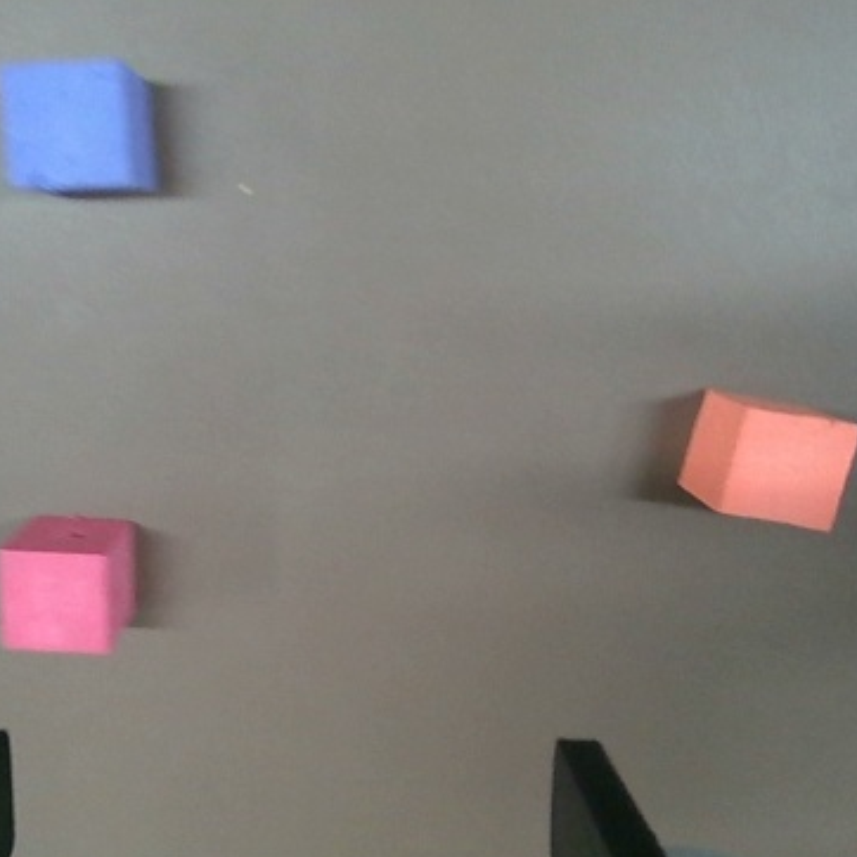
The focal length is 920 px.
[request] If the purple-blue cube at (74, 119) were nudged slightly to the left from the camera's view, would the purple-blue cube at (74, 119) and the orange block at (768, 460) end up further apart or closer together?
[reply] further apart
[request] I want to add a text label beside the purple-blue cube at (74, 119) on its side facing the gripper. Should it go to the right or left of the purple-blue cube at (74, 119)?
[reply] right
[request] If this image is rotated 90 degrees clockwise, would the orange block at (768, 460) end up below or above the gripper?
[reply] below
[request] If you had to nudge the red-pink cube at (67, 581) out of the gripper's reach, which direction, right or left, in the camera frame would you nudge it?
[reply] left
[request] Scrolling through this picture from its upper end, which of the red-pink cube at (67, 581) or the purple-blue cube at (74, 119) do you come across first?
[reply] the purple-blue cube
